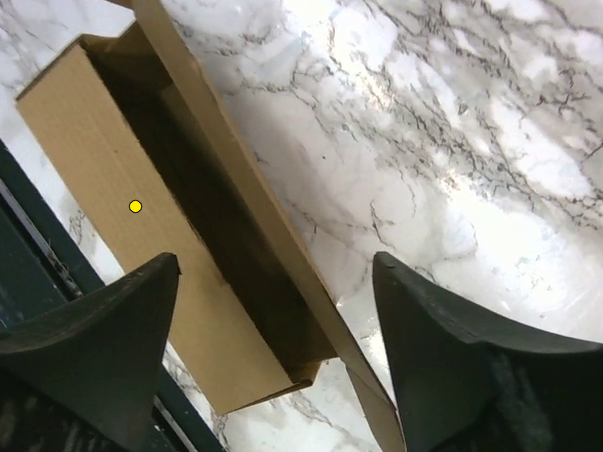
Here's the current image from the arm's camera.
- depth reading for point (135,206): 17.6 cm.
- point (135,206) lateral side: Left.
